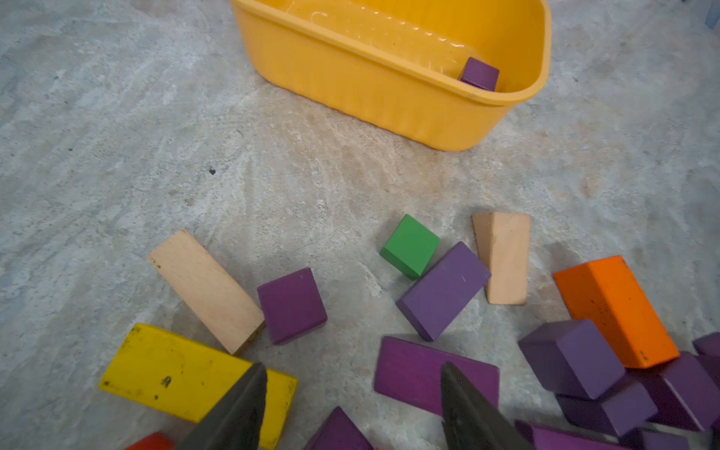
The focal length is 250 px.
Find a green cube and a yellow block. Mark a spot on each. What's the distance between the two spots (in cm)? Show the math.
Green cube: pixel (408, 250), depth: about 16.5 cm
Yellow block: pixel (168, 372), depth: about 12.5 cm
Offset in the image plane: about 13.8 cm
Depth offset = 16.5 - 12.5 = 4.0 cm
Distance = sqrt(offset in the image plane^2 + depth offset^2) = sqrt(13.8^2 + 4.0^2) = 14.4 cm
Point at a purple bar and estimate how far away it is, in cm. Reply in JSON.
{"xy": [411, 363], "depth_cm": 14.4}
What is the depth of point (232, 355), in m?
0.13
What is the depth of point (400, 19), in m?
0.27
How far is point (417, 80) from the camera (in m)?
0.16
